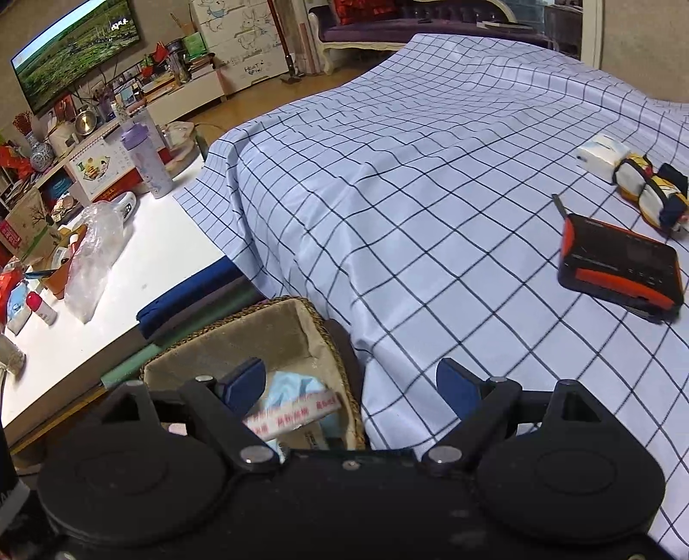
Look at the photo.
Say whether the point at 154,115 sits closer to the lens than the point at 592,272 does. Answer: no
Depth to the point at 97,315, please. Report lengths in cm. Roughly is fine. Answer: about 43 centimeters
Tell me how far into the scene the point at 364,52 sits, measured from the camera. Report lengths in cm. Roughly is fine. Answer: about 197 centimeters
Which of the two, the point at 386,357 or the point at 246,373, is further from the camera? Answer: the point at 386,357
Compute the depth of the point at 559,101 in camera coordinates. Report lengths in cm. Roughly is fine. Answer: about 42 centimeters
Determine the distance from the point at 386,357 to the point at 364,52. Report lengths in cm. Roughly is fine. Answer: about 249 centimeters
